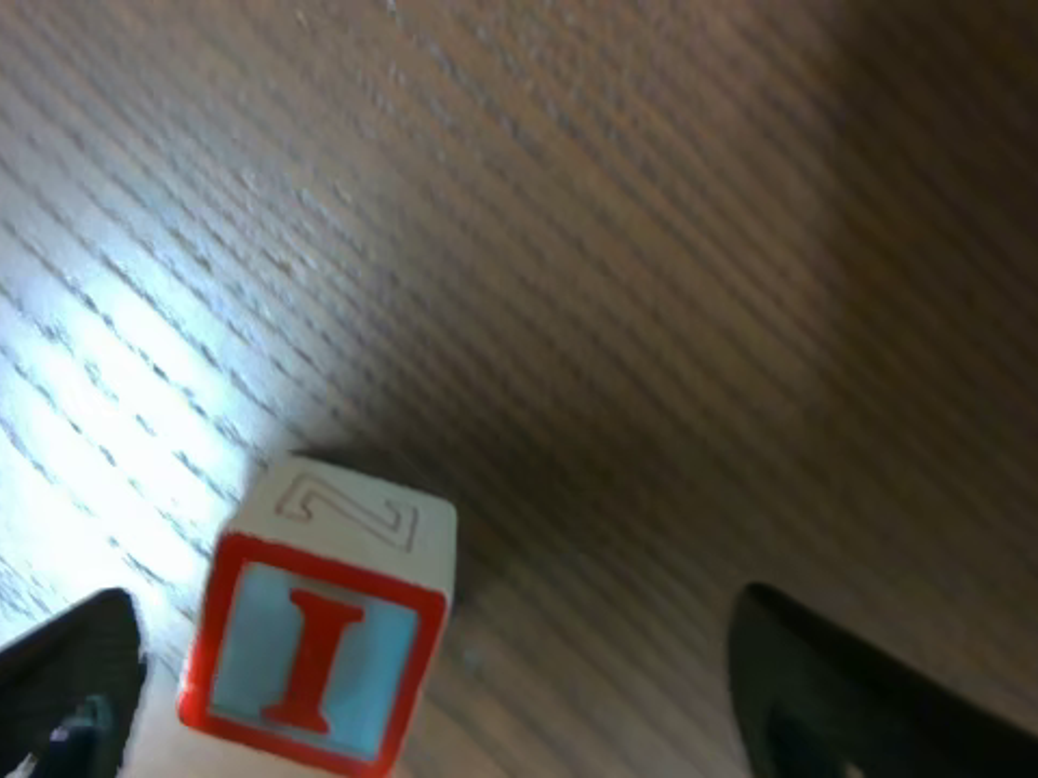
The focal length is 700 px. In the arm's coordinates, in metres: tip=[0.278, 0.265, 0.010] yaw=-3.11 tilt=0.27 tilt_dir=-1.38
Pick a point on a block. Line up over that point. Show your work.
Block: pixel (331, 571)
Spot straight below the gripper: (422, 642)
Error right in the picture ≈ -0.011 m
Error up in the picture ≈ 0.013 m
Picture right, in the arm's axes = (cos(yaw), sin(yaw)) = (cos(-3.11), sin(-3.11)) = (-1.000, -0.032)
Picture up, in the arm's axes = (-sin(yaw), cos(yaw)) = (0.032, -1.000)
Move = error right · picture right + error up · picture up = -0.011 · (-1.000, -0.032) + 0.013 · (0.032, -1.000) = (0.011, -0.013) m
Goal = tip + move = (0.278, 0.265) + (0.011, -0.013) = (0.289, 0.252) m
Length of the move = √(0.011² + (-0.013)²) = 0.017 m
Lined up before the move (within 0.02 m)? 0.017 < 0.02, so yes
